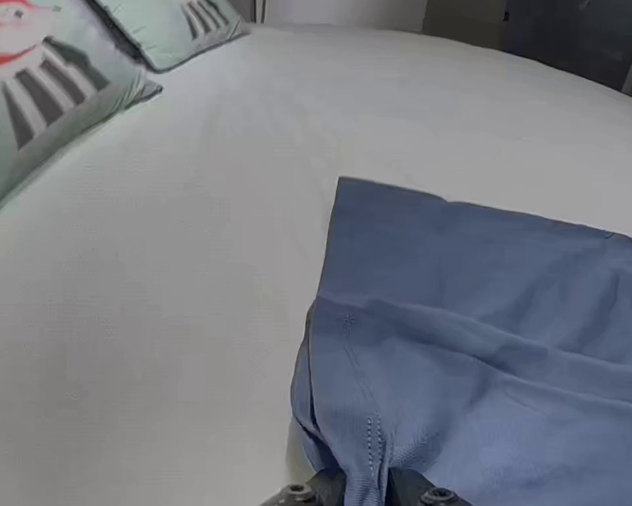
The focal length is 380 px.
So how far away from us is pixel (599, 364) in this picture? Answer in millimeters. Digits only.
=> 172
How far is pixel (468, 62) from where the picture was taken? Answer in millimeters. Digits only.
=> 826
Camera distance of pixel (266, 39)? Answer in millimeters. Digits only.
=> 924
